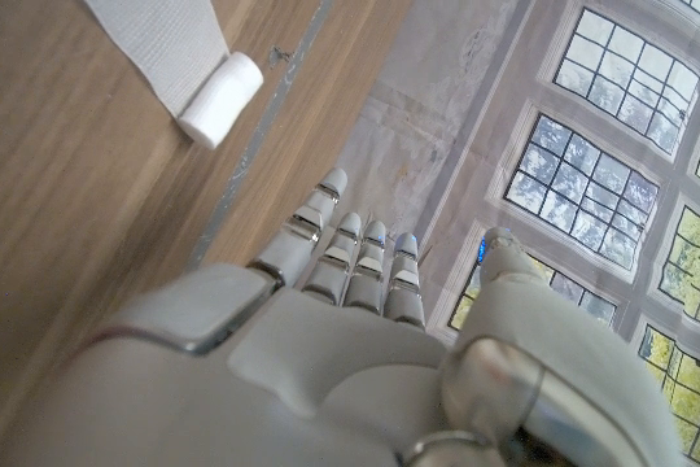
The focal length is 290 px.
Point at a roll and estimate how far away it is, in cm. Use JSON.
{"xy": [221, 96], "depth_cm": 16.7}
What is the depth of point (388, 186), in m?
0.517
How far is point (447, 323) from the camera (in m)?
0.491
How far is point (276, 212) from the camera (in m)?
0.357
